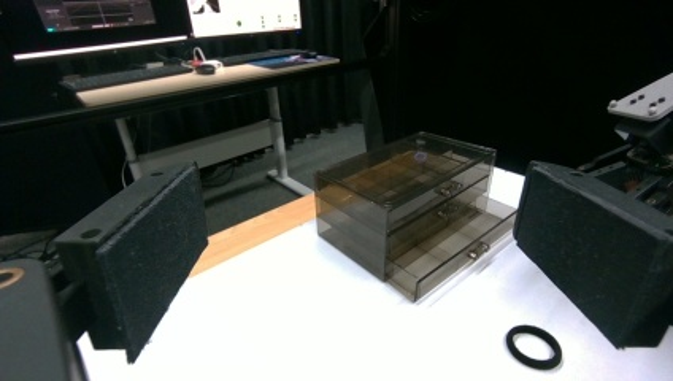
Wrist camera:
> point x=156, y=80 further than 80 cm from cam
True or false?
true
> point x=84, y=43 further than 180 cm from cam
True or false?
false
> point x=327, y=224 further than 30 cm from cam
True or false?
true
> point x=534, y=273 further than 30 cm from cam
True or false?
true
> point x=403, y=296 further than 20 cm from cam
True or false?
true
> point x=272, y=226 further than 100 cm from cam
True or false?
false
